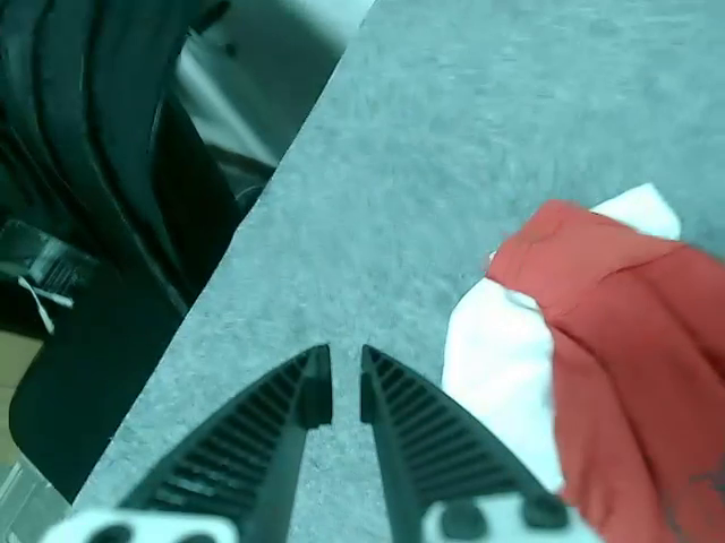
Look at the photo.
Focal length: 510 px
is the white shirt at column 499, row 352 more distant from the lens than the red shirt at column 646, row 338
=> yes
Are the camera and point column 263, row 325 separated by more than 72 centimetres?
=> no
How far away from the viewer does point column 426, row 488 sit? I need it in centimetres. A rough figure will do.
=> It's about 8 centimetres away.
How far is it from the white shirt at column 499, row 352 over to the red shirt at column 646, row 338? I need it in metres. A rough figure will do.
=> It's about 0.07 metres.
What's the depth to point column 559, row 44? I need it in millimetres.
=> Estimated at 389 millimetres.
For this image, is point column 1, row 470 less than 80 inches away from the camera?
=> yes
